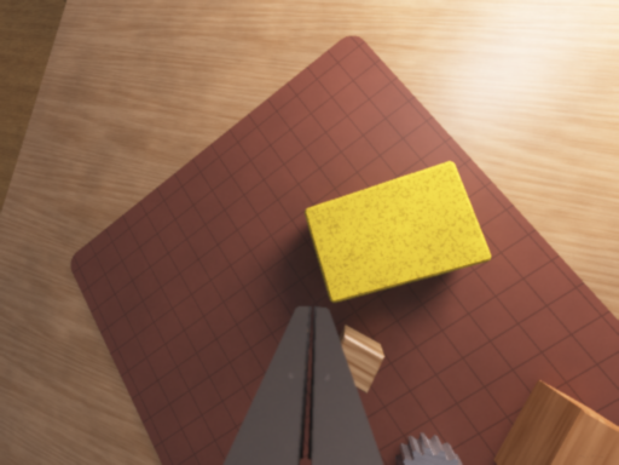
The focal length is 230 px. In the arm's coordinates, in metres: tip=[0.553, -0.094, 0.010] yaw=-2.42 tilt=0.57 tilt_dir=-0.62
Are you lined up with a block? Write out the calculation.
Block: at (362, 356)
Spot straight below the gripper: (332, 279)
Offset right in the image ≈ 0.024 m
Offset up in the image ≈ -0.058 m
Image right, in the arm's axes = (cos(yaw), sin(yaw)) = (cos(-2.42), sin(-2.42)) = (-0.751, -0.661)
Image up, in the arm's axes = (-sin(yaw), cos(yaw)) = (0.661, -0.751)
Move = offset right · image right + offset up · image up = 0.024 · (-0.751, -0.661) + (-0.058) · (0.661, -0.751) = (-0.056, 0.028) m
New position = tip + move = (0.553, -0.094) + (-0.056, 0.028) = (0.497, -0.066) m
Distance to move = √((-0.056)² + 0.028²) = 0.063 m
Lined up (within 0.02 m)? 0.063 ≥ 0.02, so no
